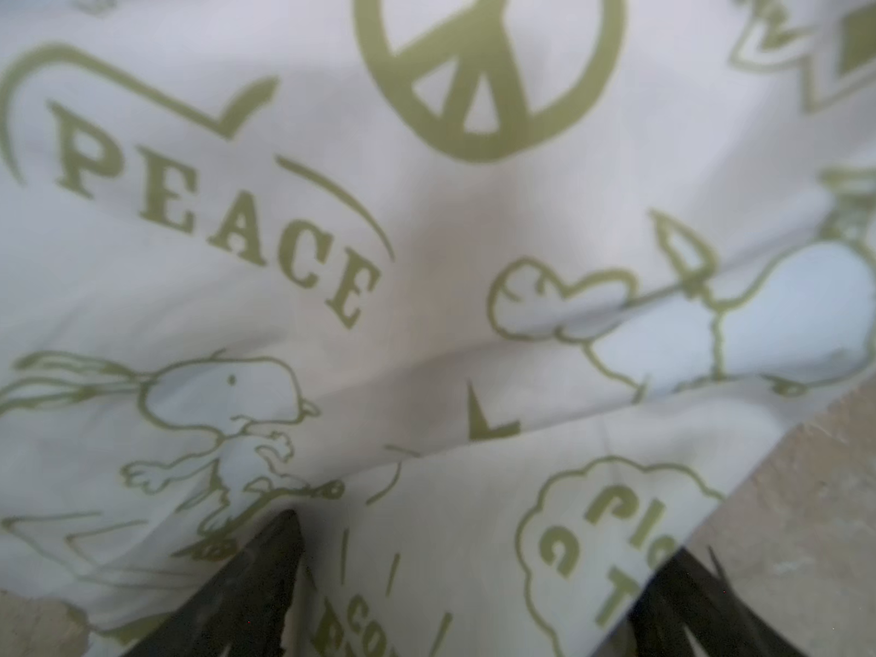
In the camera picture, the jaws need to travel toward the cloth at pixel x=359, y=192 by going up.
The arm's lateral step to align the jaws with the cloth is 17 mm left.
The depth of the cloth is 63 mm.
